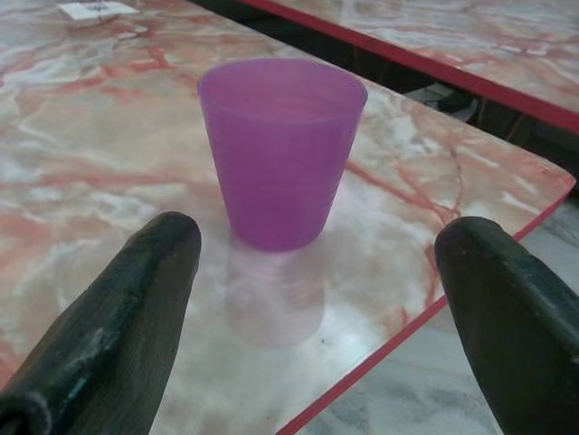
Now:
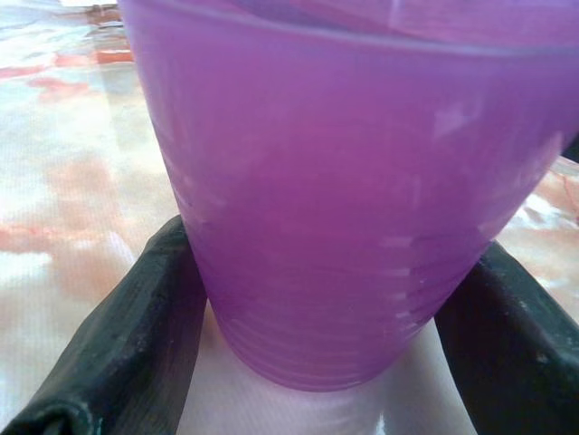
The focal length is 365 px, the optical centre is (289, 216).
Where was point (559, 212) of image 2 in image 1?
[442, 147]
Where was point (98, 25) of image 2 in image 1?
[116, 38]
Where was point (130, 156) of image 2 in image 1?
[196, 134]
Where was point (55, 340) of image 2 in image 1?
[207, 213]
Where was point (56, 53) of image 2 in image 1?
[101, 65]
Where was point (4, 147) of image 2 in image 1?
[117, 134]
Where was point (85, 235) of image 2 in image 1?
[195, 174]
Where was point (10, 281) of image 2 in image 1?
[171, 195]
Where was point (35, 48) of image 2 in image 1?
[83, 62]
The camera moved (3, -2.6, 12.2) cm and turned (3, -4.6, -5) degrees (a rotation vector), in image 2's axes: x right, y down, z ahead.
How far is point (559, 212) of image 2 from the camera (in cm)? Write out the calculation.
Same point in image 1: (442, 147)
Lens distortion: small
Corrected for the turn = (442, 147) rotated by (-3, 4.6, 5) degrees = (481, 180)
Disparity in x = 481 − 559 = -78 px
Pixels from centre = 481 − 289 = 192 px
Depth = (focal length × move right − pixels from centre × move ahead) / disparity = (365 × 3 − 192 × 12.2) / (-78) = (1095 − 2342.4) / (-78) = -1247.4 / (-78) = 16.0 cm
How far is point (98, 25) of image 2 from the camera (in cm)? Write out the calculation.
Same point in image 1: (116, 38)
Lens distortion: small
Corrected for the turn = (116, 38) rotated by (-3, 4.6, 5) degrees = (168, 54)
Disparity in x = 168 − 98 = 70 px
Pixels from centre = 168 − 289 = -121 px
Depth = (focal length × move right − pixels from centre × move ahead) / disparity = (365 × 3 − (-121) × 12.2) / 70 = (1095 − (-1476.2)) / 70 = 2571.2 / 70 = 36.7 cm
